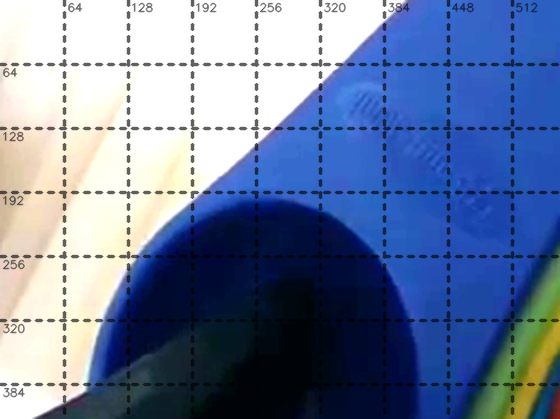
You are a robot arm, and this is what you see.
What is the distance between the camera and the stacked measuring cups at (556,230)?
0.072 m

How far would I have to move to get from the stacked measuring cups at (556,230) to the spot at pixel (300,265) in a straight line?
0.038 m

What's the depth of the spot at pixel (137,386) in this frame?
0.073 m

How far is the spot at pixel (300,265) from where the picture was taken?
0.100 m

